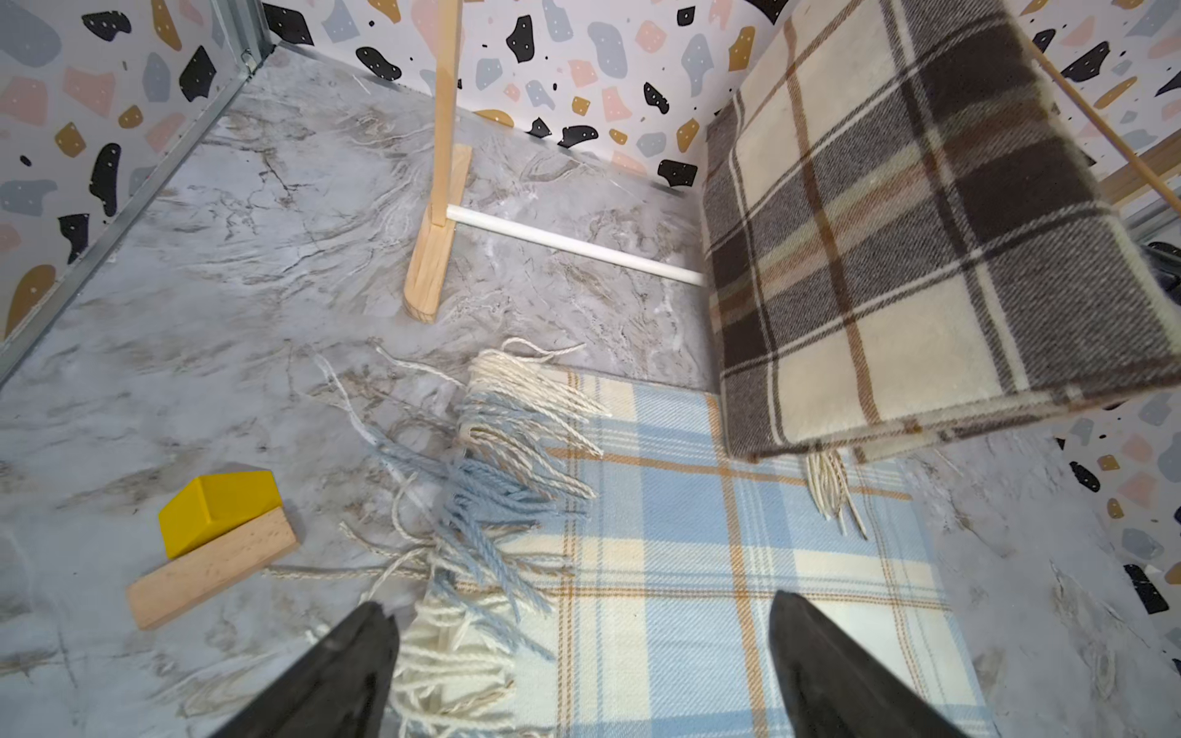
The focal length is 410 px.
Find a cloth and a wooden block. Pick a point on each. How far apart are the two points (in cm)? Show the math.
Cloth: pixel (703, 531), depth ≈ 33.8 cm
Wooden block: pixel (166, 593), depth ≈ 21.7 cm
Gap across the image ≈ 31.7 cm
Depth gap = 33.8 − 21.7 = 12.1 cm
Straight-line distance = √(gap across the image² + depth gap²) = √(31.7² + 12.1²) = 33.9 cm
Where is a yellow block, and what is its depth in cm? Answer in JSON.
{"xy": [223, 500], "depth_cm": 23.7}
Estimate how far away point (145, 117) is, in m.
0.36
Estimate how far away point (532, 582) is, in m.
0.28
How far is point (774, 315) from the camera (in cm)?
34.8
